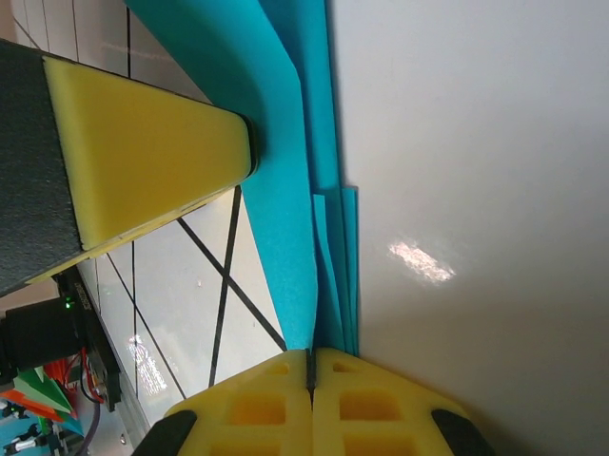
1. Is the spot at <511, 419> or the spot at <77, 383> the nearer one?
The spot at <511, 419>.
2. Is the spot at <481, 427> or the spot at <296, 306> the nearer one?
The spot at <481, 427>.
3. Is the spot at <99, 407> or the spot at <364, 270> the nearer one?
The spot at <364, 270>.
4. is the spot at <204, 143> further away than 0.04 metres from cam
Yes.
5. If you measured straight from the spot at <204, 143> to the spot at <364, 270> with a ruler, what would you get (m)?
0.043 metres.
